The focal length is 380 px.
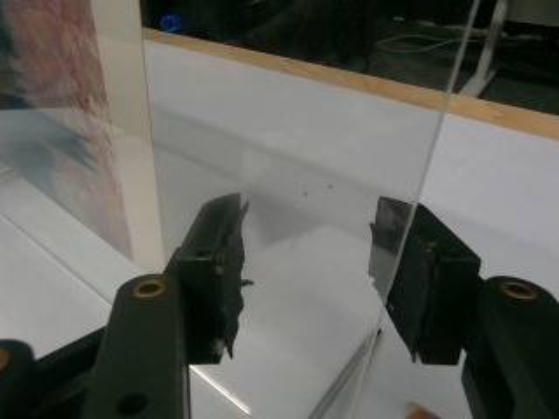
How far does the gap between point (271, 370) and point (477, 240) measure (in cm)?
14.6

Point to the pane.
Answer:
(296, 131)

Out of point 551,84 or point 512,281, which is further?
point 551,84

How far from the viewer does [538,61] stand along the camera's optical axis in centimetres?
161.8

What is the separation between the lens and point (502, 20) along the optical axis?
1382 mm

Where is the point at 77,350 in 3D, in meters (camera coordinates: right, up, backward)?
(-0.035, -0.024, -0.065)

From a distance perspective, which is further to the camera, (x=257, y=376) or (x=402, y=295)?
(x=257, y=376)

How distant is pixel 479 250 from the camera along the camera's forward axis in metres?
0.226

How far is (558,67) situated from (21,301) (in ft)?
6.515

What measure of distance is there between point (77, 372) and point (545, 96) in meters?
1.802

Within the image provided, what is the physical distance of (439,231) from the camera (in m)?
0.082

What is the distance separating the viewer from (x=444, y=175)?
0.900ft

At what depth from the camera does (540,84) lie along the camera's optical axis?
1.512m

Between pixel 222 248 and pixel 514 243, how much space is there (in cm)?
21.2

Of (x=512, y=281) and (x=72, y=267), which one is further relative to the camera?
(x=72, y=267)

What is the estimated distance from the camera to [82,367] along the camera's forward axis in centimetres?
6.5

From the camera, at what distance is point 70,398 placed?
0.060m

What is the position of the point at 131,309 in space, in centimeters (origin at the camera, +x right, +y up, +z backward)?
(-2.5, -1.7, -6.3)
